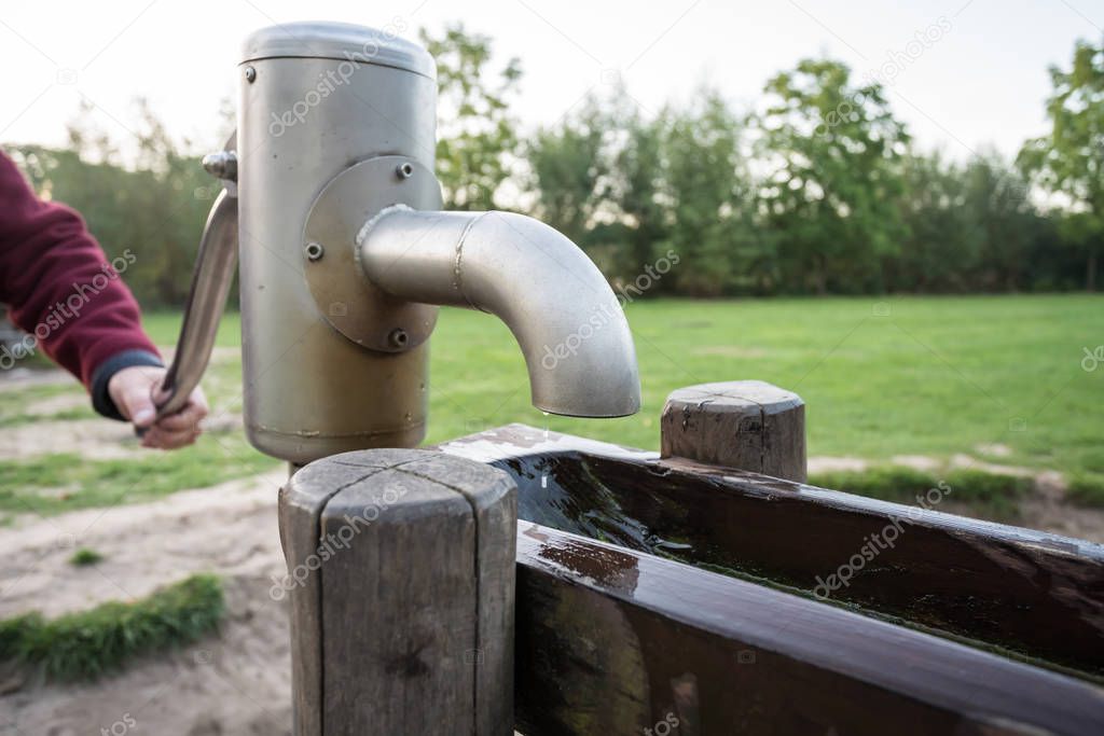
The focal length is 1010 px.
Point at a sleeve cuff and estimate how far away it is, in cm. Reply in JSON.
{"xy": [110, 371], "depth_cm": 124.7}
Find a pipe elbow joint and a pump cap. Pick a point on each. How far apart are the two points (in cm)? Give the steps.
Pipe elbow joint: at (515, 294), depth ≈ 78.4 cm
Pump cap: at (339, 45), depth ≈ 90.5 cm
Difference across the image ≈ 28.3 cm
Depth difference = 90.5 - 78.4 = 12.1 cm
Distance = √(difference across the image² + depth difference²) = √(28.3² + 12.1²) = 30.8 cm
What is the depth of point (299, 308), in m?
0.933
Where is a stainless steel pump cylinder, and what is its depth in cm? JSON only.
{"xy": [277, 189], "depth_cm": 92.8}
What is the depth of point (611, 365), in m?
0.753
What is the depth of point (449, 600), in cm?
69.4
